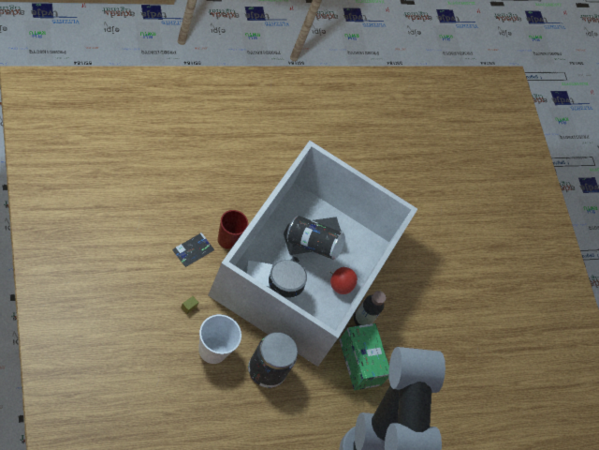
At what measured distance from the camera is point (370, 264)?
9.144ft

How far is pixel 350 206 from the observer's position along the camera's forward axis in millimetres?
2803

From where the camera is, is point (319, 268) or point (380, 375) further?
point (319, 268)

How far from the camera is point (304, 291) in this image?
2.709m

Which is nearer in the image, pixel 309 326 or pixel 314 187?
pixel 309 326

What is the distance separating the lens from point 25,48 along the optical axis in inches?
142.66

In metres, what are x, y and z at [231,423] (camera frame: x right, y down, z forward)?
(-0.148, 0.432, 2.515)

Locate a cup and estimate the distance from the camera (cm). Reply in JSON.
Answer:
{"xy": [231, 228], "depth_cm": 271.8}

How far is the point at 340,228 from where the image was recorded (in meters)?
2.752

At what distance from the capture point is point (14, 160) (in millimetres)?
2687

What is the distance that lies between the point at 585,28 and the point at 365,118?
1.613 meters

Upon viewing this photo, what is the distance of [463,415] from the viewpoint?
104.78 inches

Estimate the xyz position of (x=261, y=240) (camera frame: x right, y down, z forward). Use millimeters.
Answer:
(-90, 37, 2745)

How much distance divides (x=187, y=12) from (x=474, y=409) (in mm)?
1643

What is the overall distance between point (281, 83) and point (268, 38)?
3.069ft

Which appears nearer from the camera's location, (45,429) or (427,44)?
(45,429)

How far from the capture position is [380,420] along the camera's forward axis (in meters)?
2.369

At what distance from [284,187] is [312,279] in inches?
9.05
